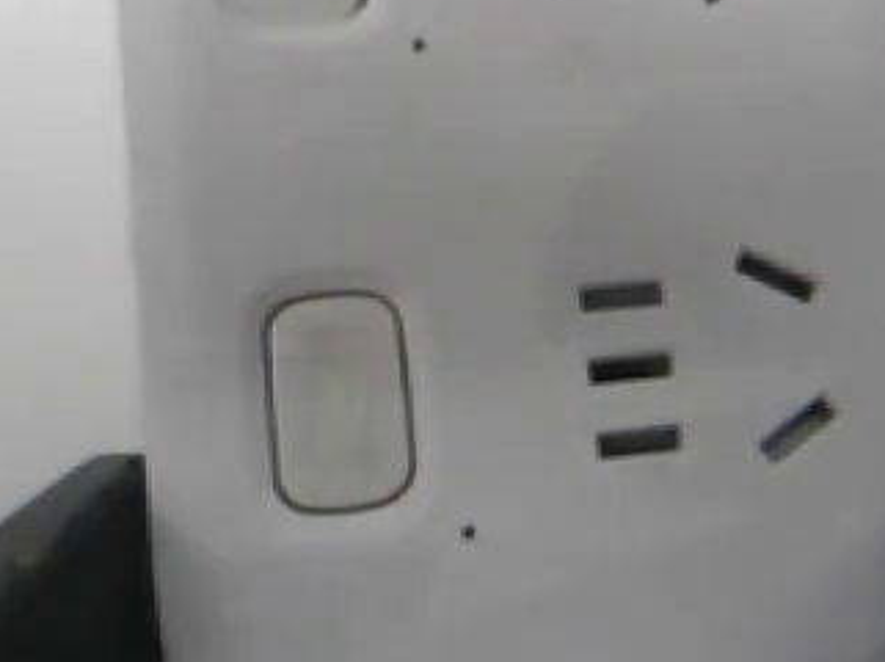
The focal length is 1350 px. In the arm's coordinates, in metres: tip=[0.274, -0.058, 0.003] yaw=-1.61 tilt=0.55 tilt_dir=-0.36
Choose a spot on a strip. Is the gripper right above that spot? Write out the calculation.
Strip: at (514, 144)
Going straight down, the gripper lands at: (578, 609)
Gap right in the picture: about -0.008 m
Gap up in the picture: about 0.040 m
Picture right, in the arm's axes = (cos(yaw), sin(yaw)) = (cos(-1.61), sin(-1.61)) = (-0.039, -0.999)
Picture up, in the arm's axes = (-sin(yaw), cos(yaw)) = (0.999, -0.039)
Move = gap right * picture right + gap up * picture up = -0.008 * (-0.039, -0.999) + 0.040 * (0.999, -0.039) = (0.040, 0.006) m
Target = tip + move = (0.274, -0.058) + (0.040, 0.006) = (0.314, -0.052) m
Length of the move = sqrt(0.040^2 + 0.006^2) = 0.040 m
Lined up (within 0.02 m)? 0.040 >= 0.02, so no
